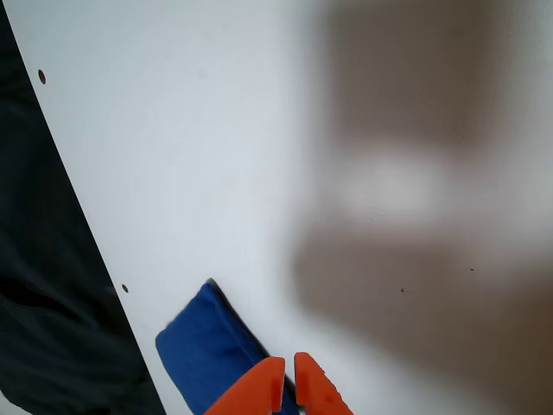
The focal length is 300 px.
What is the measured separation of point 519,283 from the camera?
0.081 metres

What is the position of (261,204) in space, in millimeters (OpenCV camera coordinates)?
(-5, -3, 120)

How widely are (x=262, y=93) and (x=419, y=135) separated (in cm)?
5.1

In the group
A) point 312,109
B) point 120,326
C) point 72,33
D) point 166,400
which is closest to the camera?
point 312,109

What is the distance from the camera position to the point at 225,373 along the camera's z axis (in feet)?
0.572

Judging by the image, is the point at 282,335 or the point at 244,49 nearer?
the point at 244,49

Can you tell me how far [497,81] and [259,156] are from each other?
0.072 meters

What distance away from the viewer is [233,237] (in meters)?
0.137

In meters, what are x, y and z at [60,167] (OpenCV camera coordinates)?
(-0.220, -0.046, 0.309)

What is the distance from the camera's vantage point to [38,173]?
0.308m

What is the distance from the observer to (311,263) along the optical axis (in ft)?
0.385

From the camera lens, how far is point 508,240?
78 millimetres

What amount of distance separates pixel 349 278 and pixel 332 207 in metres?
0.029

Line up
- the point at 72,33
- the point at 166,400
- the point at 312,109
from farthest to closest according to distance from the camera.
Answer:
the point at 166,400 → the point at 72,33 → the point at 312,109

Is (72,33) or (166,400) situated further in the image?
(166,400)

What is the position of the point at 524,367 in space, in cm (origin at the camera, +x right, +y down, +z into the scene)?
(7.5, 4.6, 8.8)

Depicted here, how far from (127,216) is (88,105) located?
0.211 feet

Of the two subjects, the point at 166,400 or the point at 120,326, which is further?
the point at 120,326

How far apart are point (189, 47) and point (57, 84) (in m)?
0.109

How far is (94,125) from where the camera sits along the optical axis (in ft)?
0.537

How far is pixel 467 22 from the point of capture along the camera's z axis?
0.217 feet

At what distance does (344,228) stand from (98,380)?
21.75 inches

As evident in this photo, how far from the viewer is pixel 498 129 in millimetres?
71
